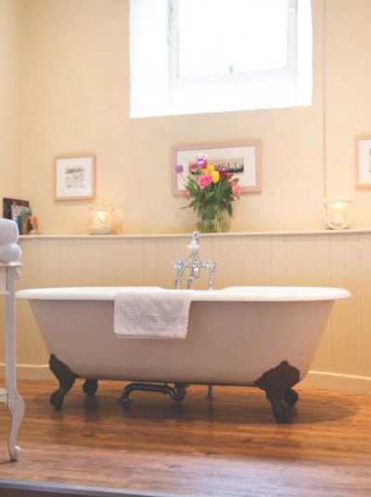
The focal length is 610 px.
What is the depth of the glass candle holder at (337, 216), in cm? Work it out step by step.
Edge pixels: (337, 199), (337, 230)
Actual size: about 19.0 cm
Size in the image = 230 - 199 = 31 px
Depth = focal length * actual size / size in the image = 610 * 19.0 / 31 = 373.9 cm
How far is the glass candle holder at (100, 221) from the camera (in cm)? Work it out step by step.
Edge pixels: (102, 206), (102, 234)
Actual size: about 19.4 cm
Size in the image = 234 - 206 = 28 px
Depth = focal length * actual size / size in the image = 610 * 19.4 / 28 = 422.6 cm
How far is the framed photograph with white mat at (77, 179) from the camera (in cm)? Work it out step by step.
Edge pixels: (75, 154), (75, 200)
Actual size: about 32.4 cm
Size in the image = 200 - 154 = 46 px
Depth = focal length * actual size / size in the image = 610 * 32.4 / 46 = 429.7 cm
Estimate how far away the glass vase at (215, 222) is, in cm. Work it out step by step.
Edge pixels: (197, 224), (230, 221)
Actual size: about 21.1 cm
Size in the image = sqrt((230 - 197)^2 + (224 - 221)^2) = 33 px
Depth = focal length * actual size / size in the image = 610 * 21.1 / 33 = 390.0 cm
